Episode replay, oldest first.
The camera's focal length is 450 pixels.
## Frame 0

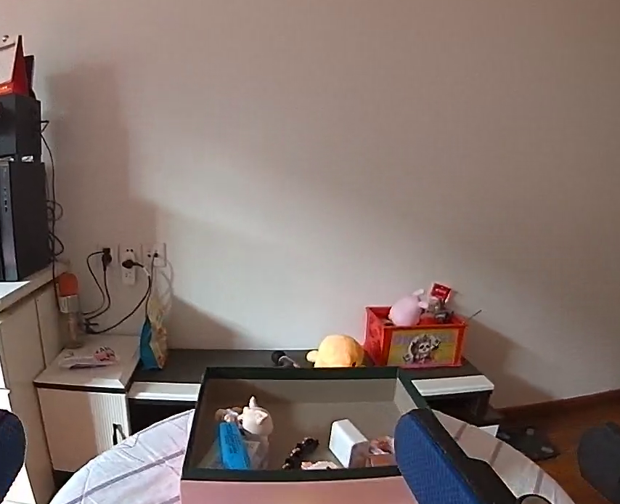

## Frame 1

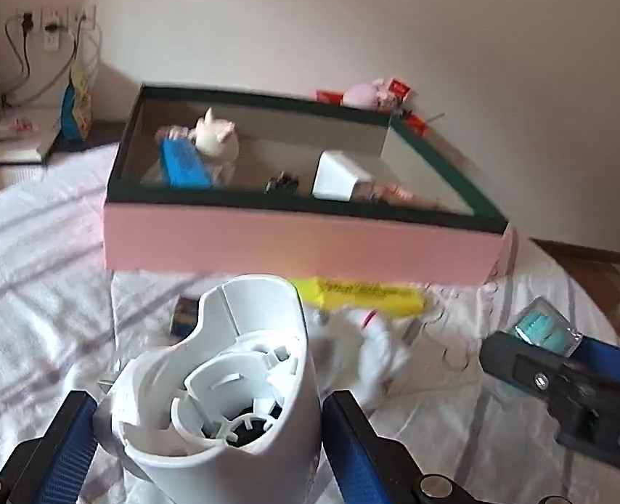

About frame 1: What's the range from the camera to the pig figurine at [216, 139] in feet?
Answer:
Its depth is about 1.1 ft.
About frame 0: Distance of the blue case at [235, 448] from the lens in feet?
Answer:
Maybe 1.3 ft.
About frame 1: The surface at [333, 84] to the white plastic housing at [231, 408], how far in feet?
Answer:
Best guess: 4.8 ft.
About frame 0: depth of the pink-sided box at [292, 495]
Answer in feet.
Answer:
The camera is 1.2 ft from the pink-sided box at [292, 495].
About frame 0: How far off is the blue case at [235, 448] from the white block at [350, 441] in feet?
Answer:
Around 0.4 ft, point to point.
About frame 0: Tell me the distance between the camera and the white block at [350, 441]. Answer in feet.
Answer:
Estimated at 1.5 ft.
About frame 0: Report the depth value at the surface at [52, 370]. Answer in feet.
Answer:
It's roughly 3.8 ft from the lens.
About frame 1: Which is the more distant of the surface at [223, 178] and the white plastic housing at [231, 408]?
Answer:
That's the surface at [223, 178].
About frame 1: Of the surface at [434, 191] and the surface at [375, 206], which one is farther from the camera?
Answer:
It's the surface at [434, 191].
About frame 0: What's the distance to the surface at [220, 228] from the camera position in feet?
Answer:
Its depth is about 4.9 ft.
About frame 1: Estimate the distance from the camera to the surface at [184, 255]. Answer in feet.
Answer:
About 0.8 ft.
